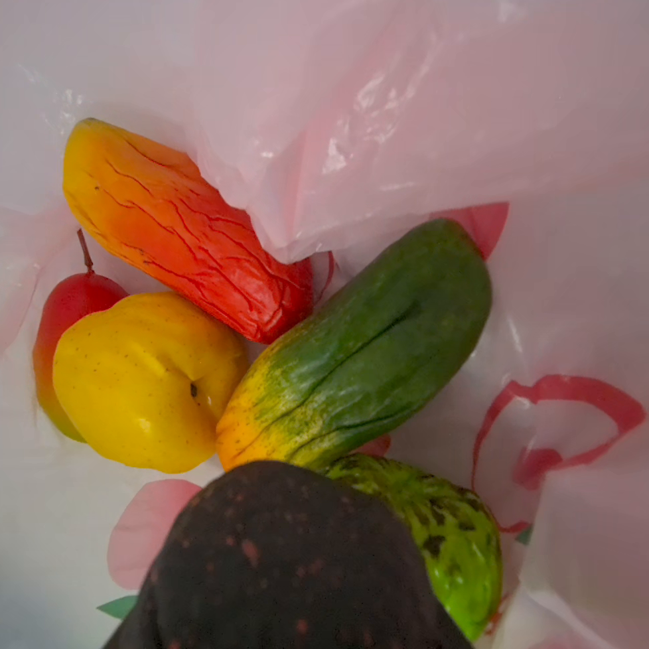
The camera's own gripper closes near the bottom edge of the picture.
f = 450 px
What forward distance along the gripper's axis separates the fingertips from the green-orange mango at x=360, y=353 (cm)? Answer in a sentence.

The forward offset of the green-orange mango at x=360, y=353 from the gripper's fingertips along the gripper's pointing direction is 5.9 centimetres.

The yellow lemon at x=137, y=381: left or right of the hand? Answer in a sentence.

For alignment with the yellow lemon at x=137, y=381, the direction of travel is left.

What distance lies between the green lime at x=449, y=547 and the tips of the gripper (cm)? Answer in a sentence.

The green lime at x=449, y=547 is located 6.8 centimetres from the end effector's fingertips.

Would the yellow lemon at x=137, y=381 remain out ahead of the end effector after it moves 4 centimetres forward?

yes

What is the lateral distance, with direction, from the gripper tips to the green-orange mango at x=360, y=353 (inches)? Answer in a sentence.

To be in line with the green-orange mango at x=360, y=353, the fingertips should slide 0.8 inches right.

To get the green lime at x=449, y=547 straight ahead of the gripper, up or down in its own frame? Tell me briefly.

The gripper should go down.

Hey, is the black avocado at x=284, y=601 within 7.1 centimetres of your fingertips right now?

yes

